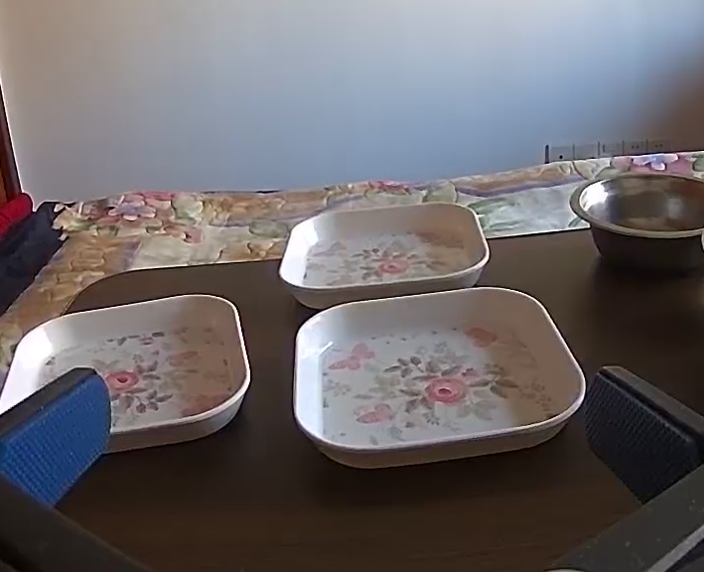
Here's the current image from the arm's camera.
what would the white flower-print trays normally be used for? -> They're normally used for serving or holding food and small items.
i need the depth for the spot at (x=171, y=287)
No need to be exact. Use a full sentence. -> Along the camera's viewing axis, the spot at (x=171, y=287) is 57 cm out.
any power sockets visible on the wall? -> Yes, there's a row of them low on the wall at the right.
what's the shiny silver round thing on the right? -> a metal bowl
